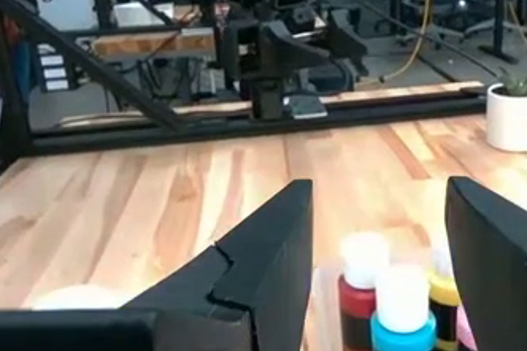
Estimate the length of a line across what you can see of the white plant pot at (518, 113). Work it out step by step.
Physical span ≈ 7.2 cm
Edges: (512, 151), (517, 98)
Span in pixels = √((517 - 512)² + (151 - 98)²) = 53 px
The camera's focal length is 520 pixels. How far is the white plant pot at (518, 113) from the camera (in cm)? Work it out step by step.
Distance from the camera = focal length × physical span / span in pixels = 520 × 7.2 / 53 = 70.6 cm
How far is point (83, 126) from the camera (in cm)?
79.1
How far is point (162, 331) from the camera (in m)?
0.037
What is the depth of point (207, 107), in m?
0.866
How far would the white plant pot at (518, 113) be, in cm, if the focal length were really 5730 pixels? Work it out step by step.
Distance from the camera = focal length × physical span / span in pixels = 5730 × 7.2 / 53 = 778.4 cm
